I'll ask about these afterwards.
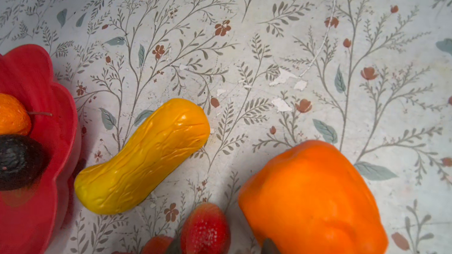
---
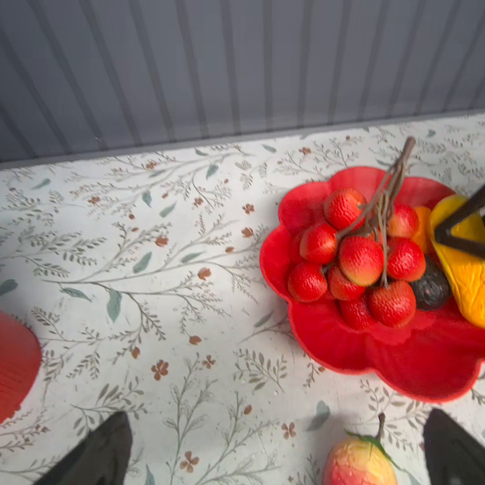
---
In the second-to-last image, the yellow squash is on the left.
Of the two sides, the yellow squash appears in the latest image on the right.
